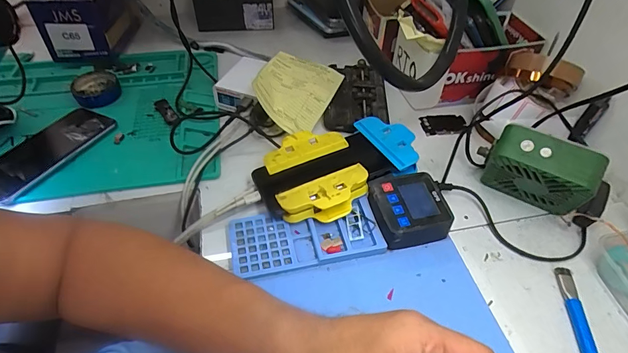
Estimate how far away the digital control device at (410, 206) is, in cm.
39.8
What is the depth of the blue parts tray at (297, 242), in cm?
38.2
